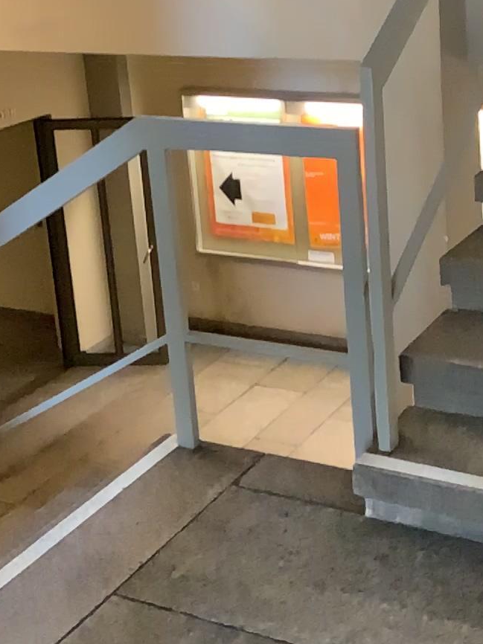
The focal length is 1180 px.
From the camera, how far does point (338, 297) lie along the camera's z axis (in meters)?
3.02

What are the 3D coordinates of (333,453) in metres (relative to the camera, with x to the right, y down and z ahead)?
(0.24, 0.34, 3.17)

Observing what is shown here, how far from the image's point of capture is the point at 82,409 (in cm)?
344

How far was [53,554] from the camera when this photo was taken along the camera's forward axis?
290cm

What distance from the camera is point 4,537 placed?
320cm

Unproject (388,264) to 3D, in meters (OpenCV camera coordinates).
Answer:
(0.36, -0.14, 2.88)

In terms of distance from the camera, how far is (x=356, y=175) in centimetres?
267

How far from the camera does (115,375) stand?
3419mm

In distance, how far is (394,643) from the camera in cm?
248

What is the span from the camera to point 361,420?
115 inches

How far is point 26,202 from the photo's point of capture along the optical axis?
11.1 ft
